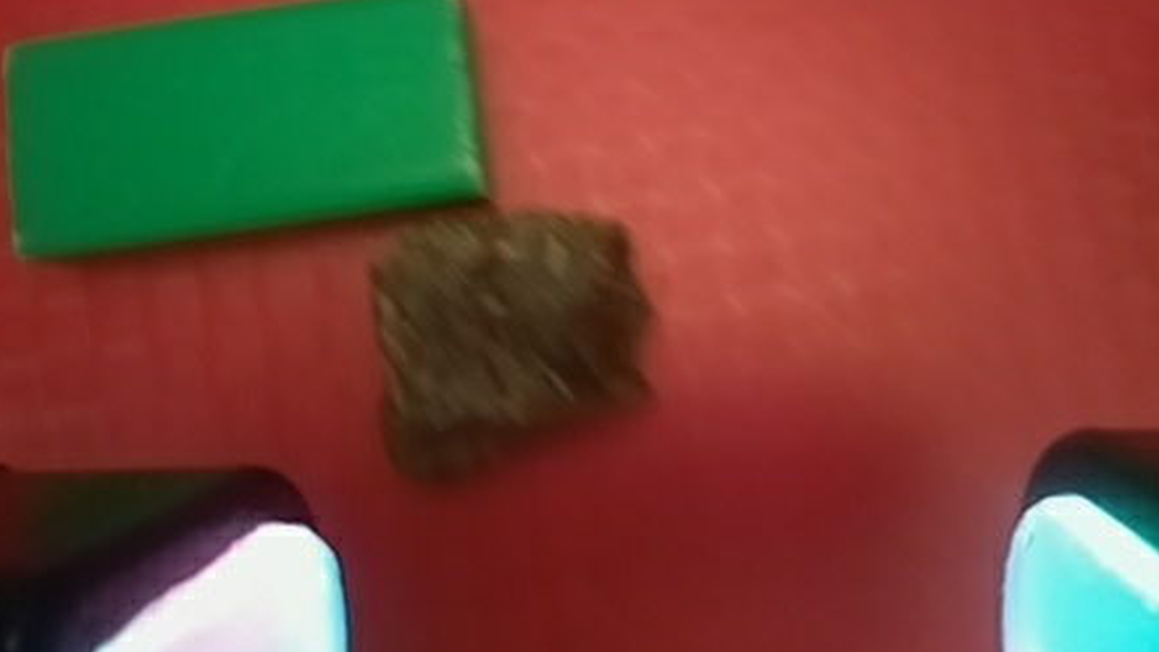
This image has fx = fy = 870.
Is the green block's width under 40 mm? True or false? true
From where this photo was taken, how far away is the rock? 100 mm
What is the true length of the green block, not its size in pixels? 63 mm
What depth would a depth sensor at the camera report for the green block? 114 mm
